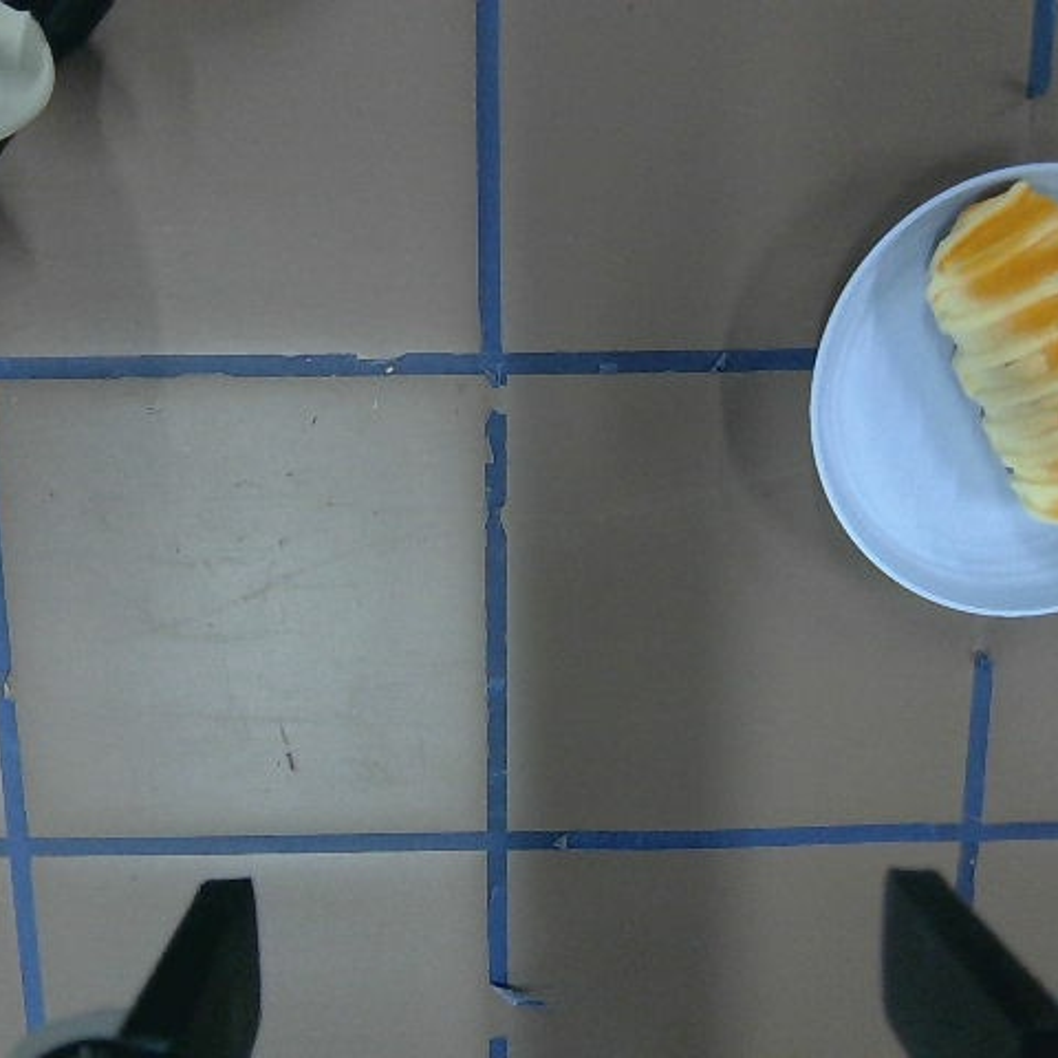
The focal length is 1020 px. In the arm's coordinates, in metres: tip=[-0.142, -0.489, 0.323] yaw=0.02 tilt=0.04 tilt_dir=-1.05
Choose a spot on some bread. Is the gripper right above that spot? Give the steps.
Bread: at (1017, 292)
Where the gripper would land: (500, 551)
Offset right in the image ≈ 0.216 m
Offset up in the image ≈ 0.114 m
Image right, in the arm's axes = (cos(yaw), sin(yaw)) = (cos(0.02), sin(0.02)) = (1.000, 0.020)
Image up, in the arm's axes = (-sin(yaw), cos(yaw)) = (-0.020, 1.000)
Move = offset right * image right + offset up * image up = 0.216 * (1.000, 0.020) + 0.114 * (-0.020, 1.000) = (0.214, 0.118) m
New position = tip + move = (-0.142, -0.489) + (0.214, 0.118) = (0.072, -0.371) m
Distance to move = sqrt(0.214^2 + 0.118^2) = 0.244 m
Lined up (within 0.02 m)? 0.244 >= 0.02, so no
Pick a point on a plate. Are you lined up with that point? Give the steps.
Plate: at (913, 479)
Where the gripper would land: (500, 551)
Offset right in the image ≈ 0.196 m
Offset up in the image ≈ 0.031 m
Image right, in the arm's axes = (cos(yaw), sin(yaw)) = (cos(0.02), sin(0.02)) = (1.000, 0.020)
Image up, in the arm's axes = (-sin(yaw), cos(yaw)) = (-0.020, 1.000)
Move = offset right * image right + offset up * image up = 0.196 * (1.000, 0.020) + 0.031 * (-0.020, 1.000) = (0.195, 0.035) m
New position = tip + move = (-0.142, -0.489) + (0.195, 0.035) = (0.053, -0.454) m
Distance to move = sqrt(0.195^2 + 0.035^2) = 0.198 m
Lined up (within 0.02 m)? 0.198 >= 0.02, so no
